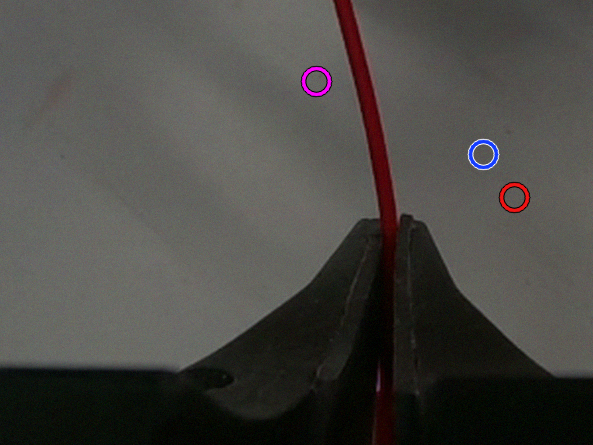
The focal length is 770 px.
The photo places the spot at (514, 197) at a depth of 9.5 in.
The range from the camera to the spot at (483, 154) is 9.8 in.
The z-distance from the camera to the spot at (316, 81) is 11.2 in.
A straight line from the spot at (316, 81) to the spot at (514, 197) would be 3.4 in long.
